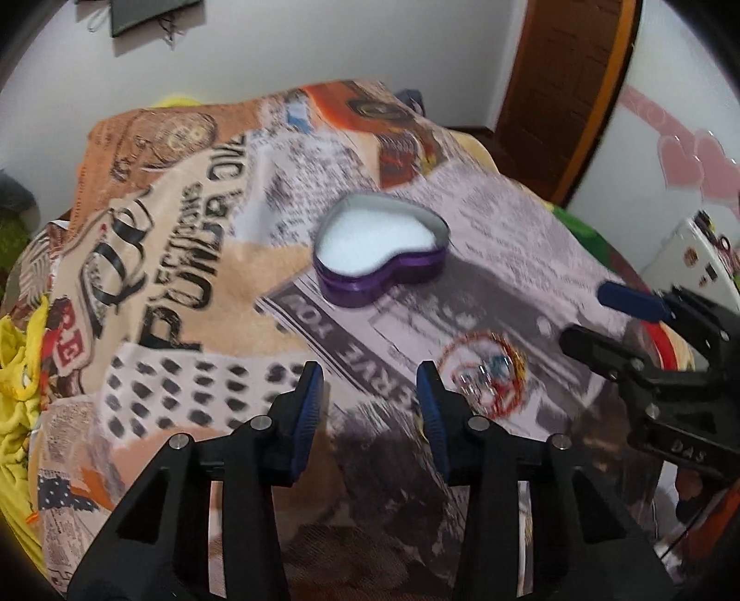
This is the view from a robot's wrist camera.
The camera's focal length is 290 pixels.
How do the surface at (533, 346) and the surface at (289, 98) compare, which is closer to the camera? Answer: the surface at (533, 346)
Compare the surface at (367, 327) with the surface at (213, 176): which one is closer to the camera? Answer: the surface at (367, 327)
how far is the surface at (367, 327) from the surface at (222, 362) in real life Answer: 0.093 m
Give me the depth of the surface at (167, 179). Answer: 0.233 m
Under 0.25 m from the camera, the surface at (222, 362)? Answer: yep
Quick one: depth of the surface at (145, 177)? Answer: 0.305 m
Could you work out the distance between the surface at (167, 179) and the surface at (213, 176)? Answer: 0.060 m
